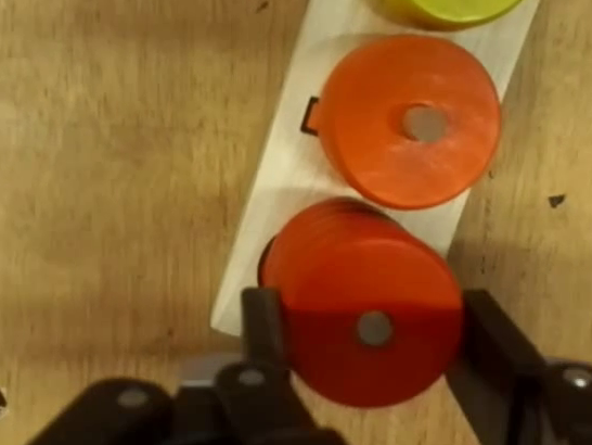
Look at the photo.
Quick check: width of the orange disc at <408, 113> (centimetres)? Roughly 3.8 centimetres
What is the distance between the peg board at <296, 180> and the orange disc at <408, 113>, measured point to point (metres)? Roughly 0.044 metres
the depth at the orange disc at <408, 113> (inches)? Roughly 6.5 inches
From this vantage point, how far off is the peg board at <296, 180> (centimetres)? Roughly 20.2 centimetres
